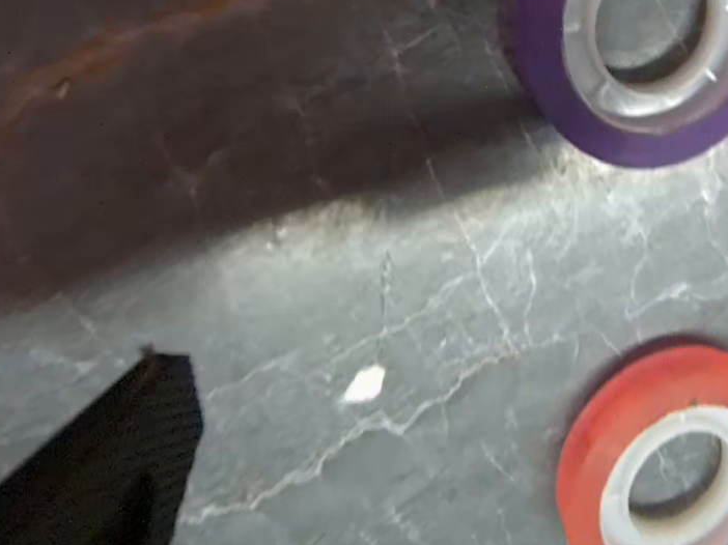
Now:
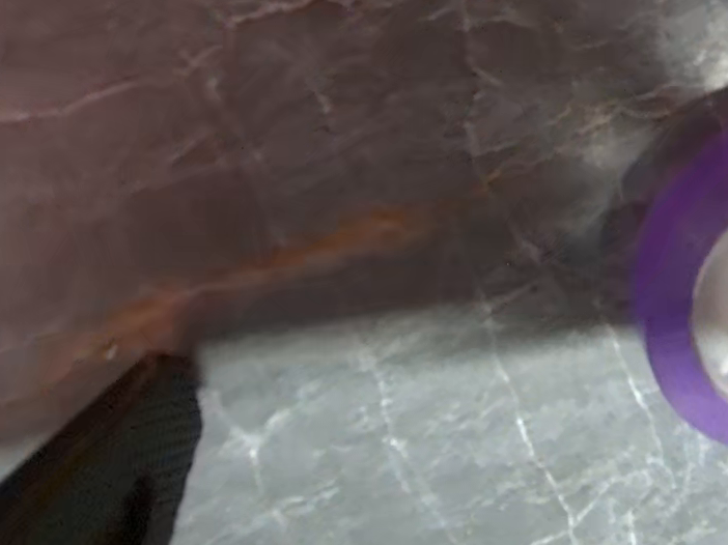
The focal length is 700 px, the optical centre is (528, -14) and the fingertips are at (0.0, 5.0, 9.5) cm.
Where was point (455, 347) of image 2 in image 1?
[369, 89]
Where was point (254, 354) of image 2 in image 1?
[192, 93]
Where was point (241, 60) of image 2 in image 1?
out of view
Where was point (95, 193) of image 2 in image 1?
out of view
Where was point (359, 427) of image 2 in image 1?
[287, 167]
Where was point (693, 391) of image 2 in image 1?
[573, 117]
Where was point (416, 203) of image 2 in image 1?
out of view
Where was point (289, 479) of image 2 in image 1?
[226, 218]
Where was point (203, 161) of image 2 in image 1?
out of view
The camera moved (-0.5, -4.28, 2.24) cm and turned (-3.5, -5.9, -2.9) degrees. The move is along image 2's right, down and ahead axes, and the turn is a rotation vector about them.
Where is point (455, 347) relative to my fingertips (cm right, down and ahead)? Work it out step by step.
Same point in image 1: (369, 89)
Lens distortion: small
With the camera's turn undone = (369, 89) rotated by (3.5, 5.9, 2.9) degrees = (440, 38)
Disparity in y = 38 - 347 = -309 px
Pixels from centre = 38 - (-14) = 52 px
Depth = (focal length * move down - pixels from centre * move ahead) / disparity = (700 * (-4.28) - 52 * 2.24) / (-309) = (-2996 - 116.48) / (-309) = -3112.48 / (-309) = 10.1 cm
Right of the camera ≈ -1.1 cm
Down from the camera ≈ 4.9 cm
Offset = (right, down, depth) - fingertips = (-1.1, 4.9, 10.1) - (0.0, 5.0, 9.5) = (-1.1, -0.1, 0.6) cm
If I closed now, would that point be between the fingertips? maybe
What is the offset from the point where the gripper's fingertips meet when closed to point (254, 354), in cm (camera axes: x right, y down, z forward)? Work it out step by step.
Same point in image 1: (192, 93)
Lens distortion: small
With the camera's turn undone = (192, 93) rotated by (3.5, 5.9, 2.9) degrees = (275, 32)
Disparity in y = 32 - 354 = -322 px
Pixels from centre = 32 - (-14) = 46 px
Depth = (focal length * move down - pixels from centre * move ahead) / disparity = (700 * (-4.28) - 46 * 2.24) / (-322) = (-2996 - 103.04) / (-322) = -3099.04 / (-322) = 9.6 cm
Right of the camera ≈ -3.8 cm
Down from the camera ≈ 4.8 cm
Offset = (right, down, depth) - fingertips = (-3.8, 4.8, 9.6) - (0.0, 5.0, 9.5) = (-3.8, -0.2, 0.1) cm
If I closed now, would that point be between the fingertips? maybe
